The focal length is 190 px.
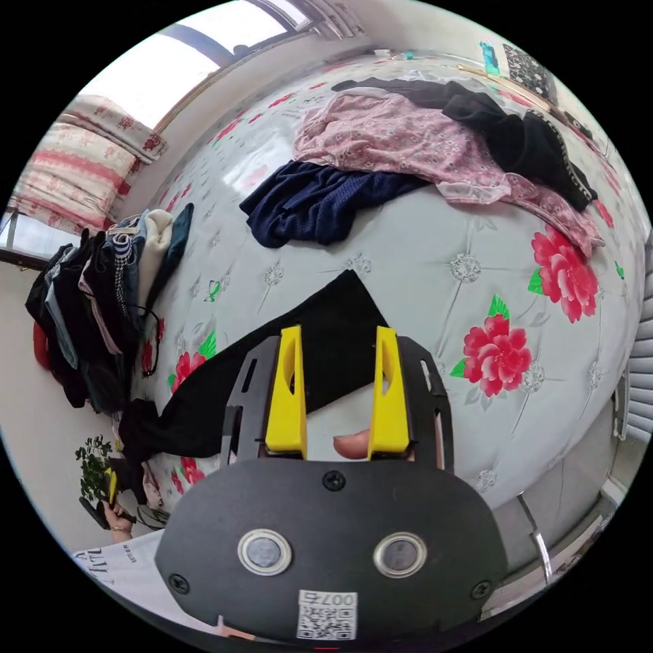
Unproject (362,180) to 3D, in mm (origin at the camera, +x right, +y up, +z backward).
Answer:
(50, 205, -209)

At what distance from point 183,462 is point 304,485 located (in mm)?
565

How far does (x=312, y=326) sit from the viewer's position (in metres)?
0.236

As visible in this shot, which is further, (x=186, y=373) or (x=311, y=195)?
(x=186, y=373)

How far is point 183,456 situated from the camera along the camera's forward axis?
0.344 metres

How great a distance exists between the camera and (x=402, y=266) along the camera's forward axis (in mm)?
205

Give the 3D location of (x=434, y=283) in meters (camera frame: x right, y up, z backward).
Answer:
(0.121, 0.054, -0.189)

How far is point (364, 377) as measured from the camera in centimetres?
20.6

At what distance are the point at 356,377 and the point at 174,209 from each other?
1081 mm

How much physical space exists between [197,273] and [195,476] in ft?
1.635

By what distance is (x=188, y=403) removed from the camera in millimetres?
320

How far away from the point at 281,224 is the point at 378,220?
0.144 m

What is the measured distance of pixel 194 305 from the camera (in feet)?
1.204

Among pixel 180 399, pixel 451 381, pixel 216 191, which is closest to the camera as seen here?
pixel 451 381

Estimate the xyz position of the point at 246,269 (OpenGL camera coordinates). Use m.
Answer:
(-0.139, 0.108, -0.305)

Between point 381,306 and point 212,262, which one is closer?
point 381,306

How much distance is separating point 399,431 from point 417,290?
0.174 metres

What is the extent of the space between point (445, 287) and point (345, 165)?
0.232 meters

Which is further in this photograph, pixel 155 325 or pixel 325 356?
pixel 155 325

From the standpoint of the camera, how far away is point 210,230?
0.394m

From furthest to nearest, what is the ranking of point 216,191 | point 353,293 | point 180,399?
point 216,191 > point 180,399 > point 353,293

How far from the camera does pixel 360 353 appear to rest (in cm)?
21.1

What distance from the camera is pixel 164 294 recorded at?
46.8cm
